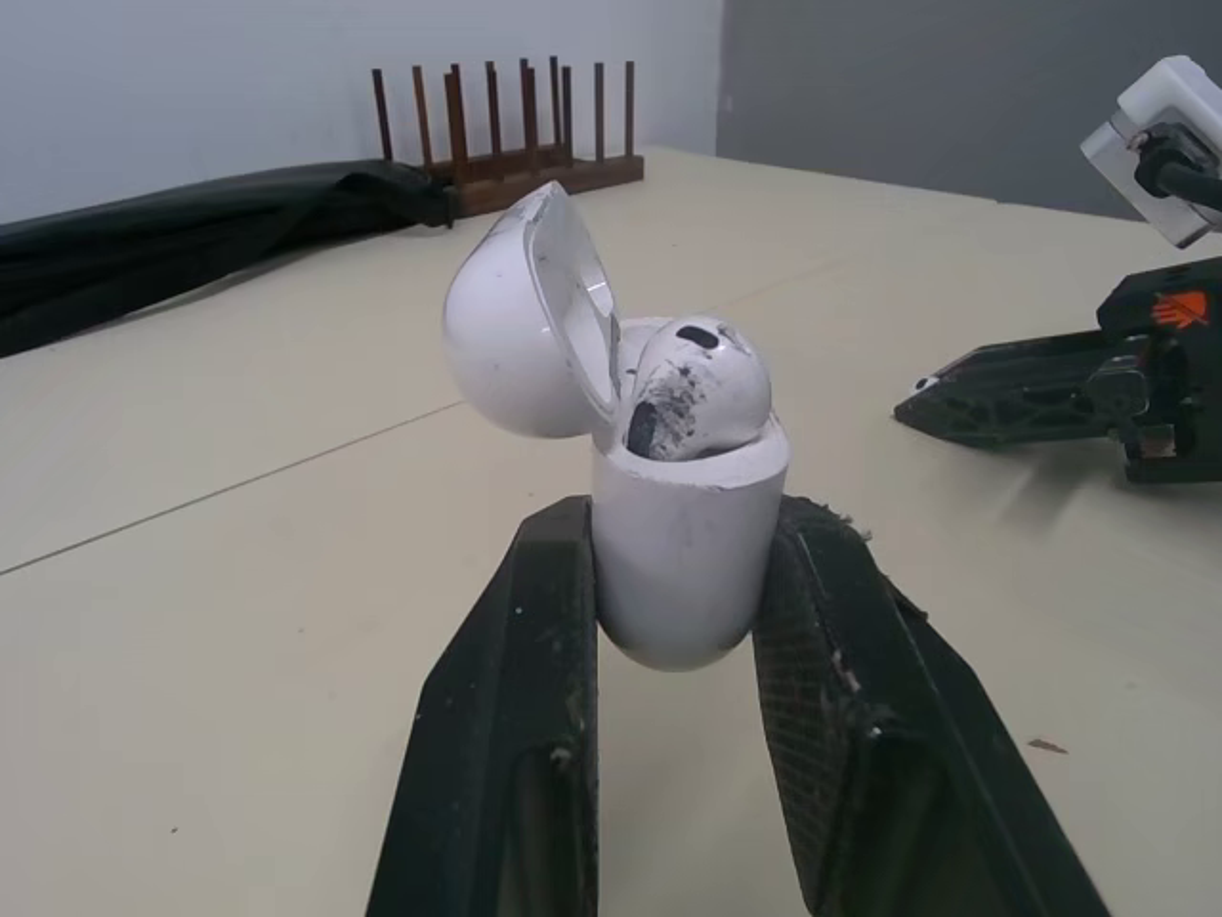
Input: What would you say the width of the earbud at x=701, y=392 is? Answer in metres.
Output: I'd estimate 0.013 metres.
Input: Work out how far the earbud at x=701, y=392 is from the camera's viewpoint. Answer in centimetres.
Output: It's roughly 7.2 centimetres from the lens.
